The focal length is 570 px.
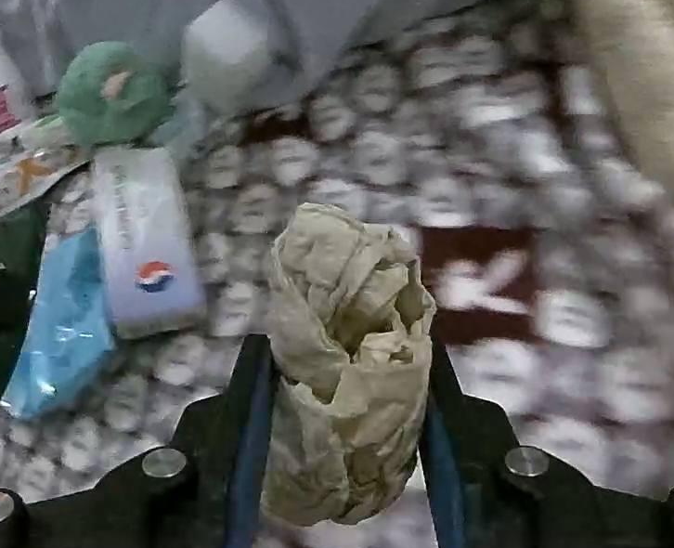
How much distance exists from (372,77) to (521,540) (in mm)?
266

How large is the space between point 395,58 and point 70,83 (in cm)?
17.8

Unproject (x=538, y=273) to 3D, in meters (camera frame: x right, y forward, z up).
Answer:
(0.078, 0.213, -0.001)

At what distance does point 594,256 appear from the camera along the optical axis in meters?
0.20

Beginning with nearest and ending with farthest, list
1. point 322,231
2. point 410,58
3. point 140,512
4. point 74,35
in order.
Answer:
point 140,512, point 322,231, point 410,58, point 74,35

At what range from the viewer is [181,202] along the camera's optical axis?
295mm

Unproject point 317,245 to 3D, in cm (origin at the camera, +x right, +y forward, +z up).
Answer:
(-0.4, 10.8, 0.5)

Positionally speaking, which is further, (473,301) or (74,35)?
(74,35)

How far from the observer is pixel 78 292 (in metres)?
0.28

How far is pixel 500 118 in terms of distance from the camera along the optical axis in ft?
0.75

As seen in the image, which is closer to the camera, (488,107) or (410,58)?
(488,107)

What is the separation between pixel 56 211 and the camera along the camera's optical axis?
0.38 metres

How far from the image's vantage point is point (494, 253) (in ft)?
0.74

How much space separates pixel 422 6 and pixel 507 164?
98 mm

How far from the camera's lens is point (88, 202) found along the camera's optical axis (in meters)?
0.36

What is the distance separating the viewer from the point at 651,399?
0.16m

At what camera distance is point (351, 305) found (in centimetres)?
10.5

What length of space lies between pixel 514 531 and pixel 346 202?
20.3cm

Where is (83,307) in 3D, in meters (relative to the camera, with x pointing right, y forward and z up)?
(-0.128, 0.272, -0.020)

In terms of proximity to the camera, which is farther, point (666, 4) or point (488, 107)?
point (488, 107)

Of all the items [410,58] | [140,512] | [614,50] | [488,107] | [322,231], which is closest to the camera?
[140,512]

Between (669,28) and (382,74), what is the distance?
0.16 m

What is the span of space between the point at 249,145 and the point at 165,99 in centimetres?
5.4
